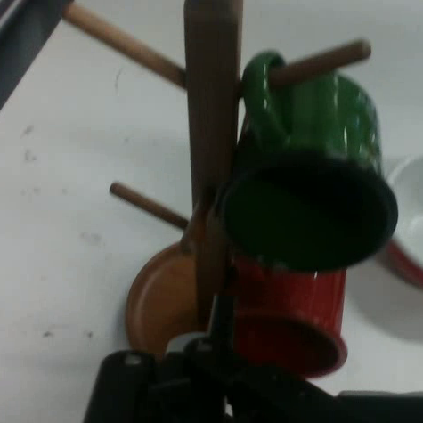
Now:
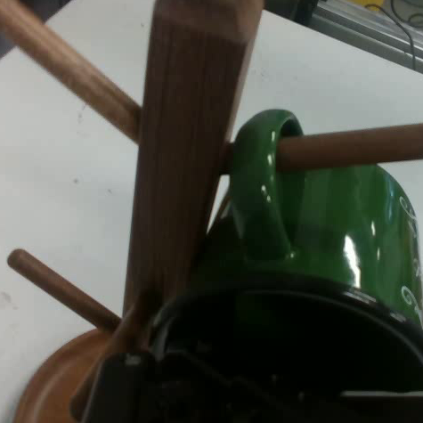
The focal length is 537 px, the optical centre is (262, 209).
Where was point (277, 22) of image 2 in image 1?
out of view
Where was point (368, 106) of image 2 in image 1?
[358, 23]
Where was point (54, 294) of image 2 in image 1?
[145, 208]
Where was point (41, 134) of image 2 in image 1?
[87, 107]
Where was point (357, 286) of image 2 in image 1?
[331, 150]
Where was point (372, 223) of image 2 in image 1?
[339, 112]
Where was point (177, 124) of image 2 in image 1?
[207, 74]
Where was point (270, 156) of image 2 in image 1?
[265, 81]
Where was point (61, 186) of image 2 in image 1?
[114, 146]
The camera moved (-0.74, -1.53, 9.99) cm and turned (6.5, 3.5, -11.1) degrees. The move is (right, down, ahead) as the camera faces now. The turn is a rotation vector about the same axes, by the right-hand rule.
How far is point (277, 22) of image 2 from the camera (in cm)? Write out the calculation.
Same point in image 1: out of view, so can't triangulate
Depth by eye ≈ 73.9 cm
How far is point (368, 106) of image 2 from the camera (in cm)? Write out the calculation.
Same point in image 1: (358, 23)
Lens distortion: small
Corrected for the turn = (358, 23) rotated by (-6.5, -3.5, 11.1) degrees = (349, 108)
Parallax in x = 349 - 368 = -19 px
Pixels from centre = 349 - 262 = 87 px
Depth = (focal length * move right - pixels from centre * move ahead) / parallax = (537 * (-0.74) - 87 * 9.99) / (-19) = (-397.38 - 869.13) / (-19) = -1266.51 / (-19) = 66.7 cm
